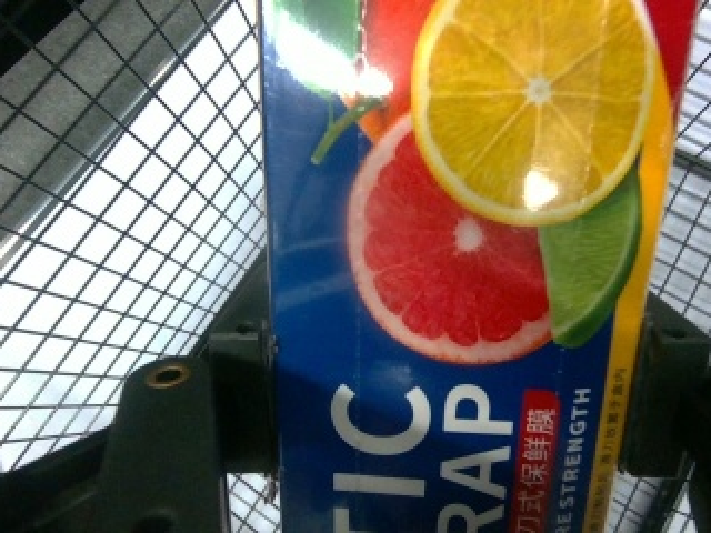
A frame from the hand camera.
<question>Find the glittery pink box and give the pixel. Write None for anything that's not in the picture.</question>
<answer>None</answer>
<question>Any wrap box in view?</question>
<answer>yes</answer>
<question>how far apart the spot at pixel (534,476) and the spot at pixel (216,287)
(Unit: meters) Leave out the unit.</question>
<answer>0.202</answer>
